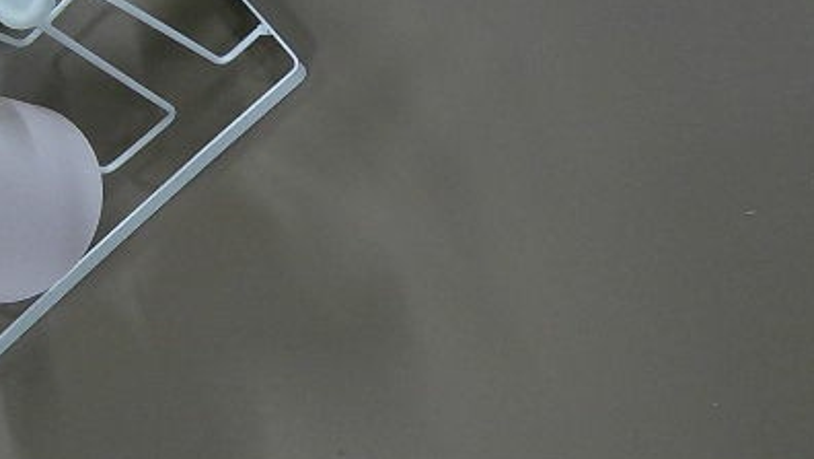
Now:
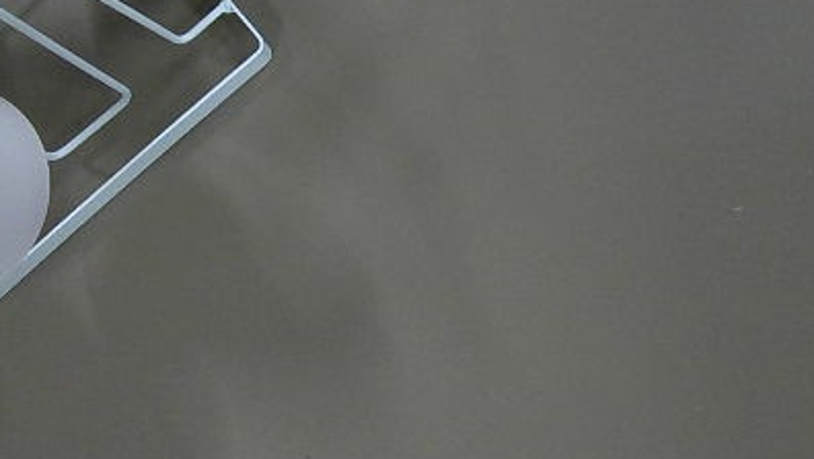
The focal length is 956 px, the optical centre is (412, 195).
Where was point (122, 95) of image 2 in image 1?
[168, 112]
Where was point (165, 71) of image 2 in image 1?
[207, 89]
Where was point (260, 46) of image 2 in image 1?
[295, 65]
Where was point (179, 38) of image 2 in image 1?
[220, 58]
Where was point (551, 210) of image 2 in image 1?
[571, 216]
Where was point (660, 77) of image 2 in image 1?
[673, 88]
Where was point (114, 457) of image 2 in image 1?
[160, 452]
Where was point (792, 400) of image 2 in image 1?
[804, 395]
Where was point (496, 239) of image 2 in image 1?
[518, 244]
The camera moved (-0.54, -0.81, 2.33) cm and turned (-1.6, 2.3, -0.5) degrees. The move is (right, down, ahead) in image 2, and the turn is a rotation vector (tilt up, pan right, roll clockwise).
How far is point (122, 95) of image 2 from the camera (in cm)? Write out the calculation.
Same point in image 1: (168, 112)
Lens distortion: small
Without the rotation = (168, 112) rotated by (1.6, -2.3, 0.5) degrees = (127, 82)
Shift in y = 82 - 95 = -13 px
Pixels from centre = 82 - 195 = -113 px
Depth = (focal length · move down - pixels from centre · move ahead) / shift = (956 · (-0.81) - (-113) · 2.33) / (-13) = (-774.36 - (-263.29)) / (-13) = -511.07 / (-13) = 39.3 cm
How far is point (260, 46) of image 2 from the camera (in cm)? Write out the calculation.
Same point in image 1: (295, 65)
Lens distortion: small
Without the rotation = (295, 65) rotated by (1.6, -2.3, 0.5) degrees = (257, 36)
Shift in y = 36 - 46 = -10 px
Pixels from centre = 36 - 195 = -159 px
Depth = (focal length · move down - pixels from centre · move ahead) / shift = (956 · (-0.81) - (-159) · 2.33) / (-10) = (-774.36 - (-370.47)) / (-10) = -403.89 / (-10) = 40.4 cm
